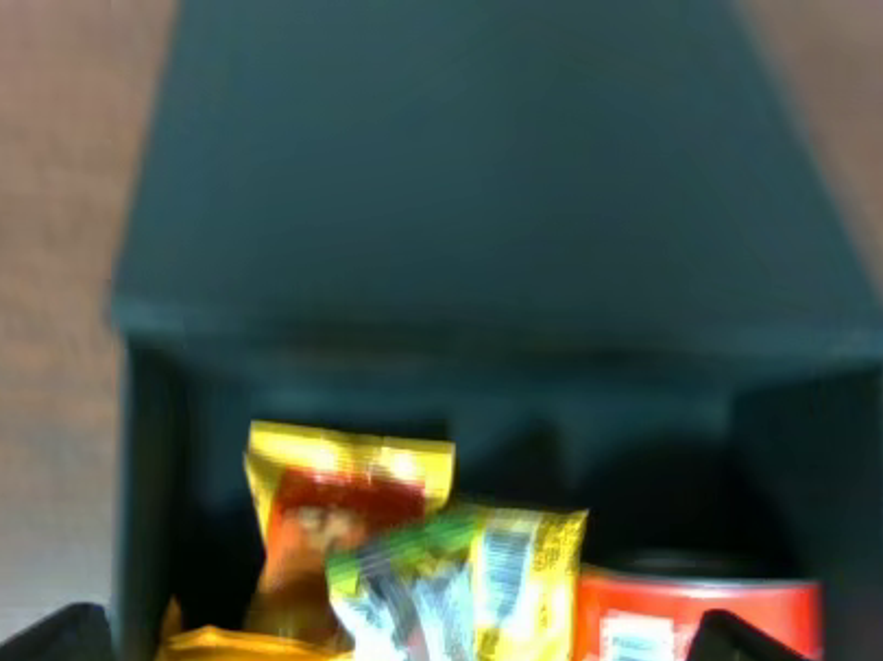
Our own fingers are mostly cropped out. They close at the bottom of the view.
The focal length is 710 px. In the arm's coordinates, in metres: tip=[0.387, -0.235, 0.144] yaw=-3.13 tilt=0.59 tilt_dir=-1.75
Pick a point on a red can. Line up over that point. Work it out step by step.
Red can: pixel (644, 601)
Going straight down, the gripper lands at: (347, 564)
Offset right in the picture: about 0.079 m
Offset up in the picture: about -0.010 m
Picture right, in the arm's axes = (cos(yaw), sin(yaw)) = (cos(-3.13), sin(-3.13)) = (-1.000, -0.012)
Picture up, in the arm's axes = (-sin(yaw), cos(yaw)) = (0.012, -1.000)
Move = offset right * picture right + offset up * picture up = 0.079 * (-1.000, -0.012) + (-0.010) * (0.012, -1.000) = (-0.079, 0.009) m
Target = tip + move = (0.387, -0.235) + (-0.079, 0.009) = (0.308, -0.226) m
Distance to move = sqrt((-0.079)^2 + 0.009^2) = 0.080 m
Already lined up (within 0.02 m)? 0.080 >= 0.02, so no
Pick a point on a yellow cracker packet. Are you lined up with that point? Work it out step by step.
Yellow cracker packet: pixel (528, 542)
Going straight down, the gripper lands at: (347, 564)
Offset right in the picture: about 0.052 m
Offset up in the picture: about 0.004 m
Picture right, in the arm's axes = (cos(yaw), sin(yaw)) = (cos(-3.13), sin(-3.13)) = (-1.000, -0.012)
Picture up, in the arm's axes = (-sin(yaw), cos(yaw)) = (0.012, -1.000)
Move = offset right * picture right + offset up * picture up = 0.052 * (-1.000, -0.012) + 0.004 * (0.012, -1.000) = (-0.052, -0.005) m
Target = tip + move = (0.387, -0.235) + (-0.052, -0.005) = (0.335, -0.240) m
Distance to move = sqrt((-0.052)^2 + (-0.005)^2) = 0.052 m
Lined up (within 0.02 m)? 0.052 >= 0.02, so no
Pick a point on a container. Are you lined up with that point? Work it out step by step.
Container: pixel (489, 238)
Going straight down, the gripper lands at: (347, 564)
Offset right in the picture: about 0.030 m
Offset up in the picture: about 0.080 m
Picture right, in the arm's axes = (cos(yaw), sin(yaw)) = (cos(-3.13), sin(-3.13)) = (-1.000, -0.012)
Picture up, in the arm's axes = (-sin(yaw), cos(yaw)) = (0.012, -1.000)
Move = offset right * picture right + offset up * picture up = 0.030 * (-1.000, -0.012) + 0.080 * (0.012, -1.000) = (-0.029, -0.080) m
Target = tip + move = (0.387, -0.235) + (-0.029, -0.080) = (0.358, -0.315) m
Distance to move = sqrt((-0.029)^2 + (-0.080)^2) = 0.085 m
Lined up (within 0.02 m)? 0.085 >= 0.02, so no
